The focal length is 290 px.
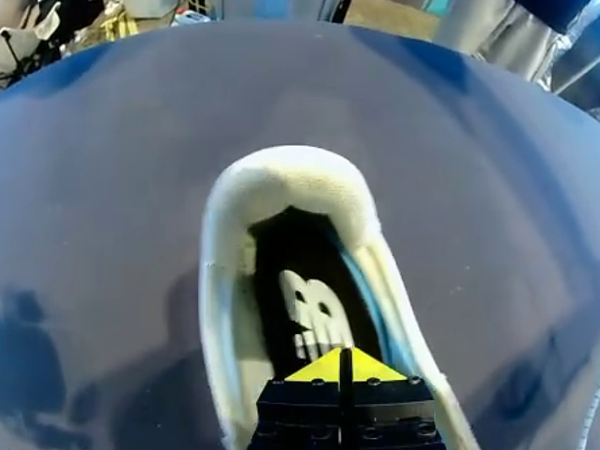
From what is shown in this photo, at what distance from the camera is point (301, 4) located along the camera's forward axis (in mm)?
483

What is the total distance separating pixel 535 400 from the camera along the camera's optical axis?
0.161 metres

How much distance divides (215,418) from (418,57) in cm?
38.4

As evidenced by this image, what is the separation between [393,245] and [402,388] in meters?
0.129

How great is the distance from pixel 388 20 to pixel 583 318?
6.518 feet

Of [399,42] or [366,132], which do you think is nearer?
[366,132]

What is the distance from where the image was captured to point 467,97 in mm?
256

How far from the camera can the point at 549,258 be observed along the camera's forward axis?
0.686ft

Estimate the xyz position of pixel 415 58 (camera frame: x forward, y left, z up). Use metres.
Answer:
(0.263, -0.122, 0.191)

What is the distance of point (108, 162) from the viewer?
186mm

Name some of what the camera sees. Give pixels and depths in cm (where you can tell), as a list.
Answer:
- padded collar [289, 174]
- dark insole [310, 307]: 12.1 cm

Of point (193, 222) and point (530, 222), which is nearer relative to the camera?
point (193, 222)

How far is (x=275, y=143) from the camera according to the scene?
0.673 feet

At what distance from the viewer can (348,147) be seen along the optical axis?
21.1 centimetres

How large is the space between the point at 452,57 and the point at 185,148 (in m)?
0.324

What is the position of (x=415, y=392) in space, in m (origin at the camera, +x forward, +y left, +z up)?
(0.069, -0.033, -0.050)

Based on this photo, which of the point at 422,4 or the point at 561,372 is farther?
the point at 422,4

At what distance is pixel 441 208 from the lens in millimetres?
206
